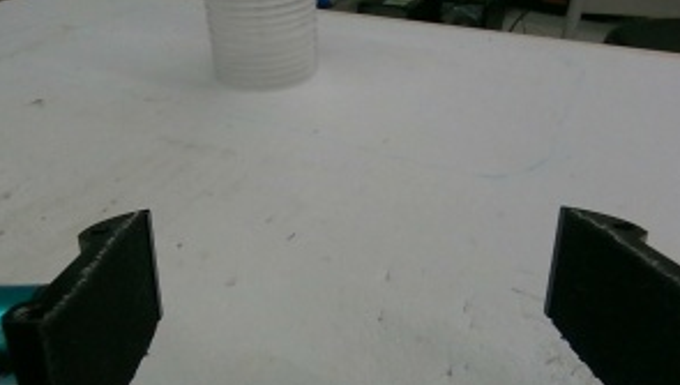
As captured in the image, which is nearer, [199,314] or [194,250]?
[199,314]

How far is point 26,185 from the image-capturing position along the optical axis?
0.757 ft

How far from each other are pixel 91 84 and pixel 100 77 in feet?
0.041

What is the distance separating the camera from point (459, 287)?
176 millimetres

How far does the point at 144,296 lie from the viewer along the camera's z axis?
3.67 inches

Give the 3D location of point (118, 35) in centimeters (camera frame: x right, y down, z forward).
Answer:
(-19.0, -13.5, 42.1)

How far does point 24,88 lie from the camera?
0.330m

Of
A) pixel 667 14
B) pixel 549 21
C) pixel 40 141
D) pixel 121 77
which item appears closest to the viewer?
pixel 40 141

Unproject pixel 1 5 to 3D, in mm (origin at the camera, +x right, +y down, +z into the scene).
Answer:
(-368, -203, 521)

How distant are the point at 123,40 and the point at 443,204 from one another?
0.328m

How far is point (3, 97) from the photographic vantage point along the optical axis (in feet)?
1.045

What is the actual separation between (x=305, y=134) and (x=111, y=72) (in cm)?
17.6

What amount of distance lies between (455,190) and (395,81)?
12.3 centimetres

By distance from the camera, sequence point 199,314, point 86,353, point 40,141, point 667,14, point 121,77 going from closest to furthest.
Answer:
1. point 86,353
2. point 199,314
3. point 40,141
4. point 121,77
5. point 667,14

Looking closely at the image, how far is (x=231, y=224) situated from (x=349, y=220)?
0.049 meters

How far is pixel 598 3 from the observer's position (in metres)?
1.622

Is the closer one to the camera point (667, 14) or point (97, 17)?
point (97, 17)

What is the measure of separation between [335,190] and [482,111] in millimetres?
111

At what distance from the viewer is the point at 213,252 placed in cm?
19.0

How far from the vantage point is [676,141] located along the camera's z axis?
0.257 m

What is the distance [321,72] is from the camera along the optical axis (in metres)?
0.340

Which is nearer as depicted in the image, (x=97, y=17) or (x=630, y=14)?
(x=97, y=17)

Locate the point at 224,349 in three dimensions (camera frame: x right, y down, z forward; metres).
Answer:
(-0.036, 0.049, 0.153)
